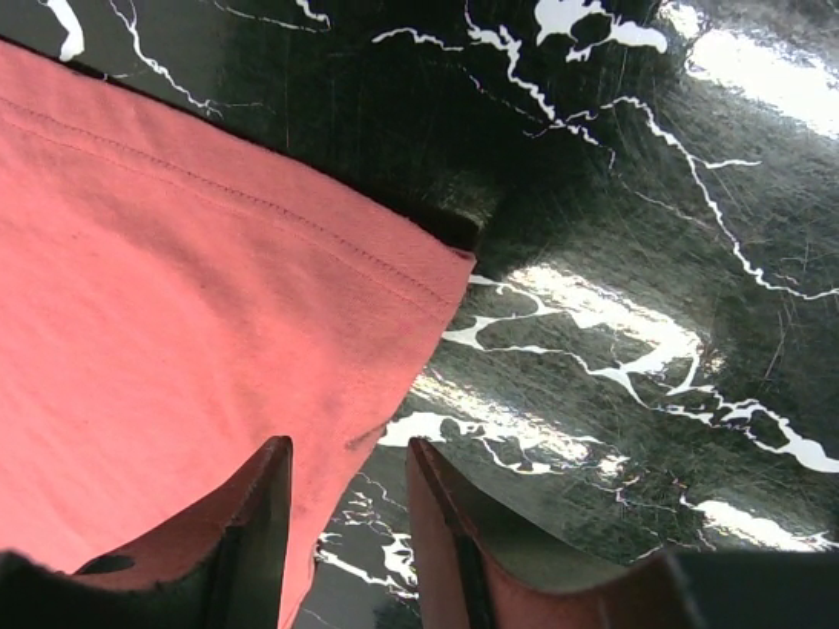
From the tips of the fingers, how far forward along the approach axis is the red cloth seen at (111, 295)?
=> 71mm
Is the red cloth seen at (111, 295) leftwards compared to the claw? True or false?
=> true
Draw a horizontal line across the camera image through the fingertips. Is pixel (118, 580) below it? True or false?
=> true
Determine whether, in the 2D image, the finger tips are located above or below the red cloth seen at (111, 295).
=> below
